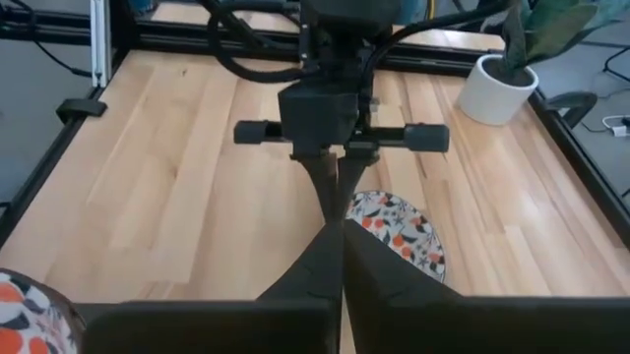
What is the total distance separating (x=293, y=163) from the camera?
432 millimetres

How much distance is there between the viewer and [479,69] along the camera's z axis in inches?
19.53

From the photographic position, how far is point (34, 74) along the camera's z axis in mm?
541

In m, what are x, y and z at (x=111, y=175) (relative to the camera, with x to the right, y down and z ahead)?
(-0.248, -0.005, 0.392)

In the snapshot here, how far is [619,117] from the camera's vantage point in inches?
83.46

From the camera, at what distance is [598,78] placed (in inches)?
95.95

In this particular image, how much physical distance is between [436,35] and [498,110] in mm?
279

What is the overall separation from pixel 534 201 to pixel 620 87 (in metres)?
2.898

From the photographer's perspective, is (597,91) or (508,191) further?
(597,91)

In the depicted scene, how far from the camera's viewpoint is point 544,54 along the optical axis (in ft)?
1.441

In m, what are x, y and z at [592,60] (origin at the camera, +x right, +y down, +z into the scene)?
(2.314, -0.986, 2.609)

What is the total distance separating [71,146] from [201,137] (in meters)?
0.165

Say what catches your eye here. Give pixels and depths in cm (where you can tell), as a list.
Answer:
- floral mini bowl (400, 233)
- wooden worktop (187, 187): 39.2 cm

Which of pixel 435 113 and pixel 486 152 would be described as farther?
pixel 435 113

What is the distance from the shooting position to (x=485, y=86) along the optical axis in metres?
0.489

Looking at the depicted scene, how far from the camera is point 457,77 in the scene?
60.4 centimetres

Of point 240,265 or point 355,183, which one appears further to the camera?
point 240,265

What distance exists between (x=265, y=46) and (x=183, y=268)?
0.406 m
